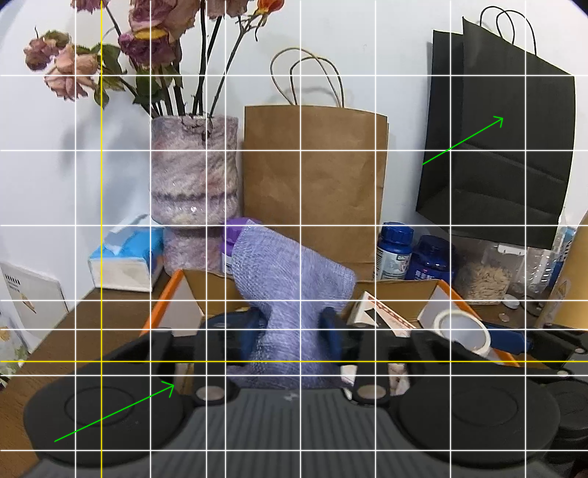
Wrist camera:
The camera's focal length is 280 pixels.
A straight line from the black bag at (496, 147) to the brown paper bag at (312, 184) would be 27 cm long.
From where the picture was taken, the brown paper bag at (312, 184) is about 36 cm away.
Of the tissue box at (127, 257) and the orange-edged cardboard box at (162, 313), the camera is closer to the orange-edged cardboard box.
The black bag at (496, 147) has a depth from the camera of 29 cm.
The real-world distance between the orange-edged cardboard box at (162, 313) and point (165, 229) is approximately 19 cm.
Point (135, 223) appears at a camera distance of 37 cm.
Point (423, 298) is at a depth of 33 cm.
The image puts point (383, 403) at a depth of 5 cm.
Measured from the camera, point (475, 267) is 37 cm away.
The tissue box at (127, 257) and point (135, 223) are 7 cm apart.
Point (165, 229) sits 37 cm from the camera.
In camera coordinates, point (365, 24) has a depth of 32 cm.
